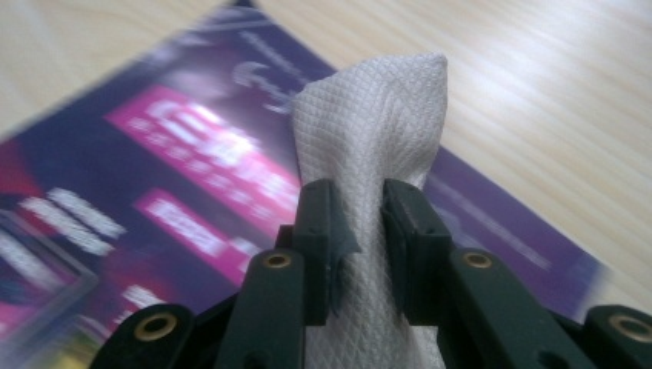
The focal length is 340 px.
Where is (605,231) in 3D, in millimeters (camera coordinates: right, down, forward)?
(112, 19, 133)

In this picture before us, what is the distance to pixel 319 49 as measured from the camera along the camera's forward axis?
6.49 inches

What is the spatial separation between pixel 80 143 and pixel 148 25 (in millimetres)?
77

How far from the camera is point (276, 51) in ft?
0.486

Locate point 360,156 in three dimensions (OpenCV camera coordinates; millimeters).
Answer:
(9, -7, 88)

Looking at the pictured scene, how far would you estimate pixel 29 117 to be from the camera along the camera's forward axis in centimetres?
13.5

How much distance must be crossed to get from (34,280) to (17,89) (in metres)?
0.091

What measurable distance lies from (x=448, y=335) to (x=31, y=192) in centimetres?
13.5

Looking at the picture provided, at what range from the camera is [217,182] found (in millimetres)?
119

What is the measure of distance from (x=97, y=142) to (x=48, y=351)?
69 mm

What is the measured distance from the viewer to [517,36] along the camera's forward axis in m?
0.183

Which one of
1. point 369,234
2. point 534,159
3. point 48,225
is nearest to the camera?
point 369,234

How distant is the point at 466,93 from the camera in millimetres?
160

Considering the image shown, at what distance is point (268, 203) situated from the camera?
0.117 metres

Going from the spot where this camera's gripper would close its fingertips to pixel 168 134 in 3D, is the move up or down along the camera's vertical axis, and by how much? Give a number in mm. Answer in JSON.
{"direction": "up", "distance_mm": 25}

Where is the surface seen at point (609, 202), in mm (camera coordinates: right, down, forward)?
(119, 8, 139)

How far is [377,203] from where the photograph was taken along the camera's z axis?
8.7 centimetres

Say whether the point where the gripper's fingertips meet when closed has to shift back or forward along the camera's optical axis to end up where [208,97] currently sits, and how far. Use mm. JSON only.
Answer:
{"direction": "forward", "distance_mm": 22}

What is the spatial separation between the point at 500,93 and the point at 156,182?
158 millimetres

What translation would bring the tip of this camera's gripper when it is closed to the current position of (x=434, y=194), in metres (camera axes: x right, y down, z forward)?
(0.031, -0.003, 0.011)

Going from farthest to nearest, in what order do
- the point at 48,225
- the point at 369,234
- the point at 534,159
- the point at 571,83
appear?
the point at 571,83 > the point at 534,159 > the point at 48,225 > the point at 369,234

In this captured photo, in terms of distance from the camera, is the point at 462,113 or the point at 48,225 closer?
the point at 48,225

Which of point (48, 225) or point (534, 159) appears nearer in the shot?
point (48, 225)

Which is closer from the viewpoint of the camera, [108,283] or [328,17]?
[108,283]

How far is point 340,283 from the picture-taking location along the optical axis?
0.079 meters

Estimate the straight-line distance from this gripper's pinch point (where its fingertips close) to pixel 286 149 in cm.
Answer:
3.4
